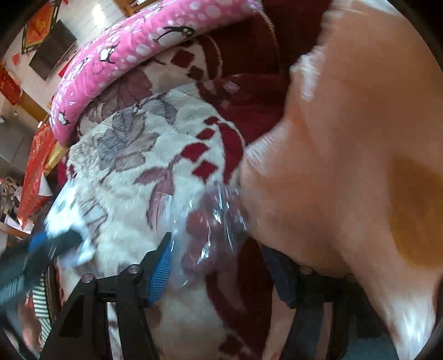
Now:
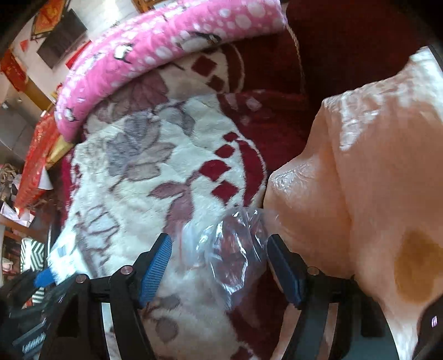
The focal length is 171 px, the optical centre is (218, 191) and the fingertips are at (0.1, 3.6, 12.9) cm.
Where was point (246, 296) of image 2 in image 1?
[227, 276]
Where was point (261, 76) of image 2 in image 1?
[239, 61]
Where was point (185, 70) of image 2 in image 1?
[165, 64]
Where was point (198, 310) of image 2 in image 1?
[180, 293]
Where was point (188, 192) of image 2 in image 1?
[170, 175]
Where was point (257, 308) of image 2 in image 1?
[240, 289]
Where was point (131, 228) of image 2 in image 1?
[118, 214]
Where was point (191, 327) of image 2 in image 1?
[175, 313]
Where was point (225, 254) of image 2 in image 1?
[205, 232]
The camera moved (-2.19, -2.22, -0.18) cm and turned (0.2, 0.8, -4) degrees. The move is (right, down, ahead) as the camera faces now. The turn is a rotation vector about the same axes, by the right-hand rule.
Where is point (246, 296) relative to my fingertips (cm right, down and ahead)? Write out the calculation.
In image 1: (227, 276)
Lens distortion: too large to triangulate
Depth by eye: about 12.0 cm
Right of the camera: about 2.2 cm
Down from the camera: about 8.7 cm
Offset = (right, down, depth) - fingertips = (2.2, 8.7, 12.0) - (0.1, 3.6, 12.9) = (2.1, 5.1, -0.9) cm
Between the fingers? no
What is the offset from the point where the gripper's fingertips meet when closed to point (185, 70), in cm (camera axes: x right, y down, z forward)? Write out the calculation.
In image 1: (165, 64)
Lens distortion: too large to triangulate
Depth by eye: about 20.5 cm
Right of the camera: about -5.1 cm
Down from the camera: about -18.1 cm
Offset = (right, down, depth) - fingertips = (-5.1, -18.1, 20.5) - (0.1, 3.6, 12.9) = (-5.2, -21.7, 7.6) cm
Between the fingers? no
